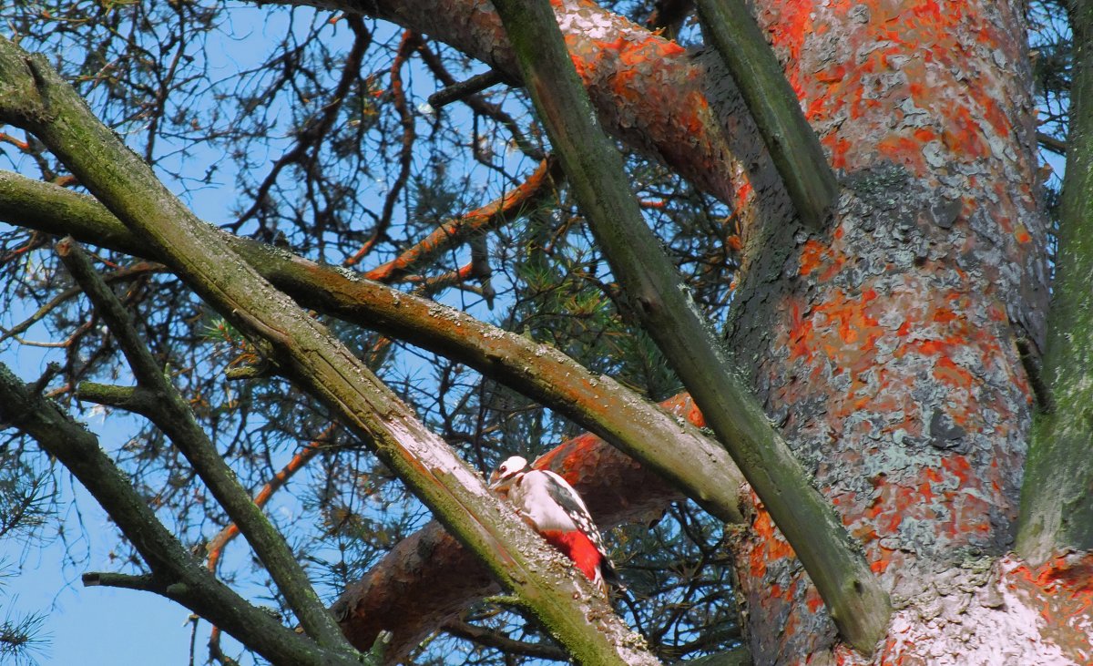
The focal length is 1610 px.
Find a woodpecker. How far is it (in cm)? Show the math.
Pixel: (556, 517)
Edges: (504, 462), (618, 583)
Apparent span = sqrt((618 - 504)**2 + (583 - 462)**2) = 166 px
Actual span ~ 21.0 cm
Distance = focal length * actual span / apparent span = 1610 * 21.0 / 166 = 203.7 cm
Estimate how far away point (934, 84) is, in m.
1.362
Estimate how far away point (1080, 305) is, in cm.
117.1
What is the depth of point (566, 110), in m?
1.143
